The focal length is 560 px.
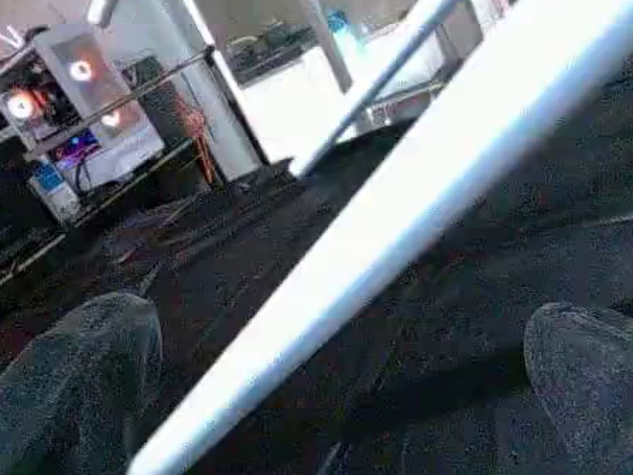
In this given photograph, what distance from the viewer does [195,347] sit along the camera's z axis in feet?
1.520

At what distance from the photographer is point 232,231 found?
69.1 centimetres

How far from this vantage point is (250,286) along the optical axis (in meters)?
0.521

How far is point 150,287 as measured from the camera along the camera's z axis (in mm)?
653

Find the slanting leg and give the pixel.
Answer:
(418,202)

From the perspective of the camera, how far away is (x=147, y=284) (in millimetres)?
668

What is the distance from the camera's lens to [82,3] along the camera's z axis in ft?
5.806
